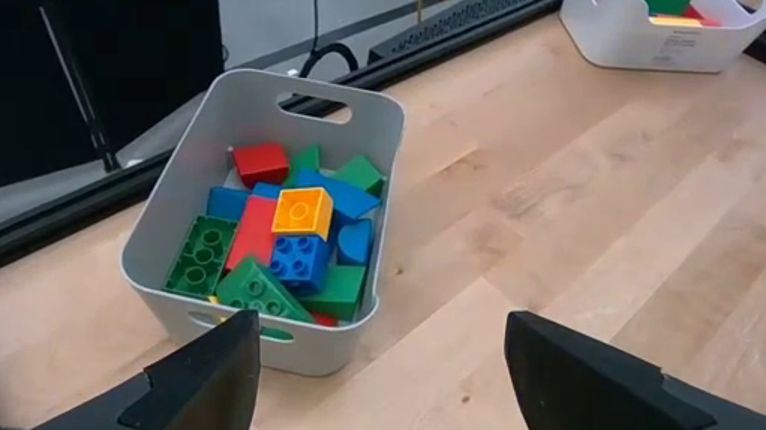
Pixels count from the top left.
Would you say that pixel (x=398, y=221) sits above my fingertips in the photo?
yes
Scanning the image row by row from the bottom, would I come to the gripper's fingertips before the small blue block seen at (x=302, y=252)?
yes
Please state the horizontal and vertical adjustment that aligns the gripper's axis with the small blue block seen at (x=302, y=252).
left 34 mm / down 49 mm
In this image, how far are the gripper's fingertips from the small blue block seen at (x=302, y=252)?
about 206 mm
